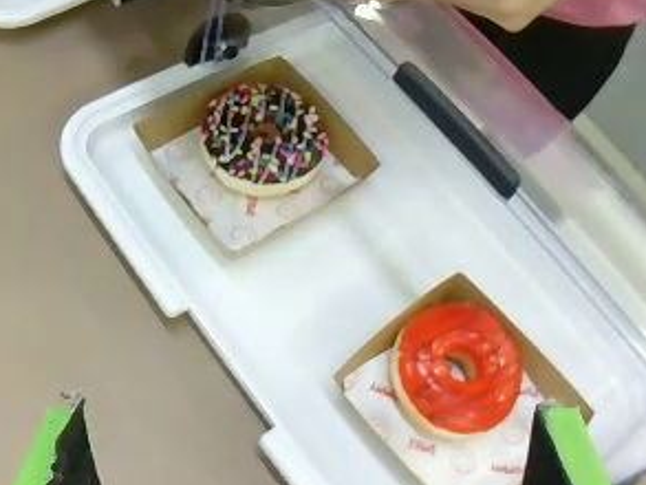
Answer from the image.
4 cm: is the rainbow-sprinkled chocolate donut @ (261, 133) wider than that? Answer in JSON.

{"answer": true}

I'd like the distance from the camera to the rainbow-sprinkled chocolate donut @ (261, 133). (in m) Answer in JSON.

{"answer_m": 0.589}

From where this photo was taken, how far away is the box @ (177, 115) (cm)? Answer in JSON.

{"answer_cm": 60.3}

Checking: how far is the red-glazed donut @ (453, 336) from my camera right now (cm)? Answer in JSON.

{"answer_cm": 52.6}

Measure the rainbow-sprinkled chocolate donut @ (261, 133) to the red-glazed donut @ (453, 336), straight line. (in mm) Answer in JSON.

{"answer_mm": 203}

